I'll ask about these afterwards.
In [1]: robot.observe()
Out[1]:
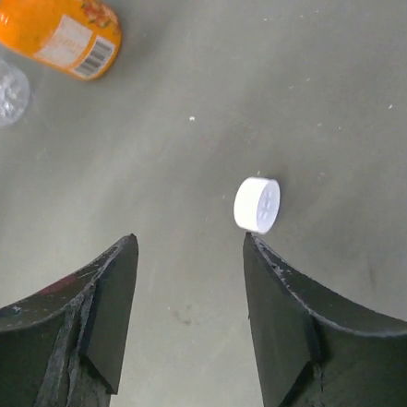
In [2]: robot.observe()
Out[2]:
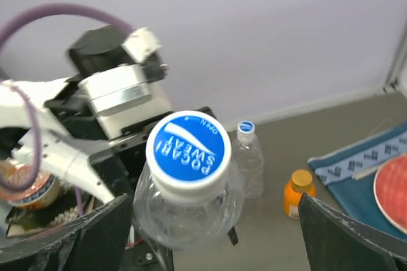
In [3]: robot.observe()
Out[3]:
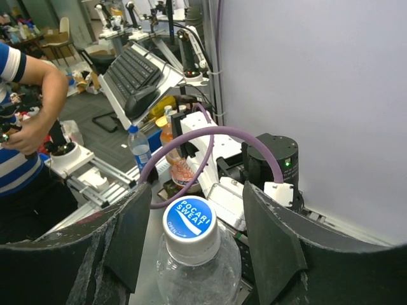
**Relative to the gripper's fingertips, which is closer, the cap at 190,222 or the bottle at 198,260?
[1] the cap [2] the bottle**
1

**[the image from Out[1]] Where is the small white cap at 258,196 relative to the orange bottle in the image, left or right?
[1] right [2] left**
1

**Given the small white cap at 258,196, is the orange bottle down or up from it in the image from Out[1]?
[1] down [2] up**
2

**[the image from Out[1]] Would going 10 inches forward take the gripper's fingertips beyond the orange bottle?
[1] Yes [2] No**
1

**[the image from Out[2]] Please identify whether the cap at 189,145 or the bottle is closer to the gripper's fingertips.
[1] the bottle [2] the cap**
2

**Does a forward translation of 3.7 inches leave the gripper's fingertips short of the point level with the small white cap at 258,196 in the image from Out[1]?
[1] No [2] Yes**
1

